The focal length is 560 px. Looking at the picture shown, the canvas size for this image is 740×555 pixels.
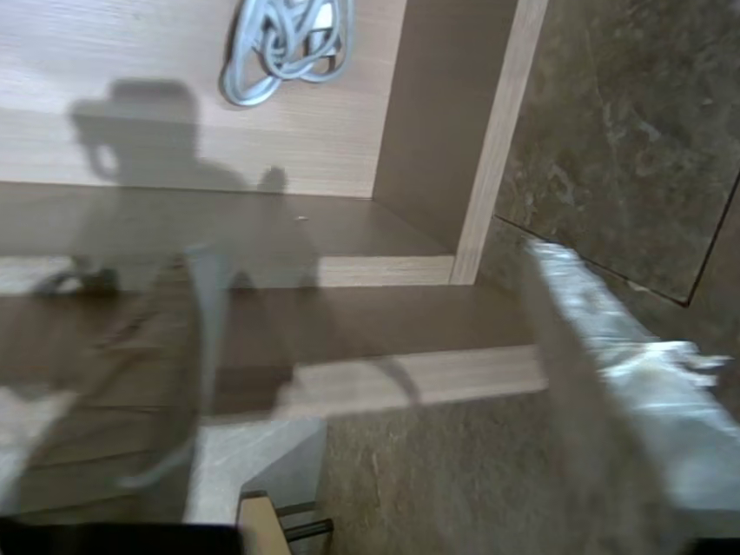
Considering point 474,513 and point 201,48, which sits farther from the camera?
point 474,513

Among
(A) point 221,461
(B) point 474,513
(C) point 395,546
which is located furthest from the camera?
(A) point 221,461

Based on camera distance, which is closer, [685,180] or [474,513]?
[685,180]

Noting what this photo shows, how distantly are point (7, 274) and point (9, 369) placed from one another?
57 millimetres

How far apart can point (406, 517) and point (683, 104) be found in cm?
49.3

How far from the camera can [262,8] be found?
1.115 ft

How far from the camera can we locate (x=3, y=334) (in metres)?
0.196

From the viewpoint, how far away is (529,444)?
0.445 metres

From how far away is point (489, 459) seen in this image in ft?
1.606

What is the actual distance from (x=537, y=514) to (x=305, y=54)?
0.377 metres

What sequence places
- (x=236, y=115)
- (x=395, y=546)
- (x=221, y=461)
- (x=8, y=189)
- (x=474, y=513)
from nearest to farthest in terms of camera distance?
(x=8, y=189) < (x=236, y=115) < (x=474, y=513) < (x=395, y=546) < (x=221, y=461)

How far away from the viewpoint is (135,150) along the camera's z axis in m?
0.346

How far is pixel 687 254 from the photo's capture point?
328 mm

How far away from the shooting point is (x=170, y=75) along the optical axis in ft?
1.119

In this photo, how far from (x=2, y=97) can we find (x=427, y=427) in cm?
46.7

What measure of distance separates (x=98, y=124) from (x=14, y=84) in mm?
48

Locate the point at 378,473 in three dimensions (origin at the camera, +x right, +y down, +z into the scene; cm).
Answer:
(1.0, 24.4, 69.5)

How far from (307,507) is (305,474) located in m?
0.065

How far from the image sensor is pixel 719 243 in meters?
0.311

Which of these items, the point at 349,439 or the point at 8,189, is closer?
the point at 8,189

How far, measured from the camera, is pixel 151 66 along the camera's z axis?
334 mm

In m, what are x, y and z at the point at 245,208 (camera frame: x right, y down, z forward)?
(-0.081, -0.045, 0.360)

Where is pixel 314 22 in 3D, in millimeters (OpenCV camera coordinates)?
(-35, -162, 359)
